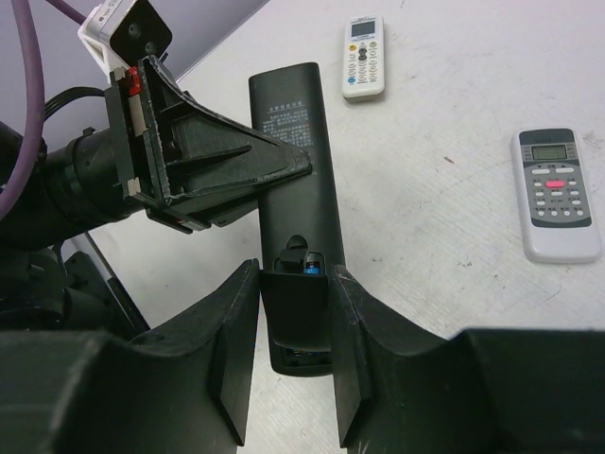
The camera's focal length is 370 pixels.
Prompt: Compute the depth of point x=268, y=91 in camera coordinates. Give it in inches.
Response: I'd say 9.0 inches.

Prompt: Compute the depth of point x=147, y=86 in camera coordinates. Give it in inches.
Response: I'd say 8.6 inches.

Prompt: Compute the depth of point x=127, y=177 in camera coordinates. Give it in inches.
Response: I'd say 7.9 inches.

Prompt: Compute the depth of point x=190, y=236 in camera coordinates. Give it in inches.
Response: I'd say 17.0 inches.

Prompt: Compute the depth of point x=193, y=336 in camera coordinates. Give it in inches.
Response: I'd say 3.0 inches.

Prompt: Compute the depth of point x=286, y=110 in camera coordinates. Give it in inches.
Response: I'd say 8.8 inches.

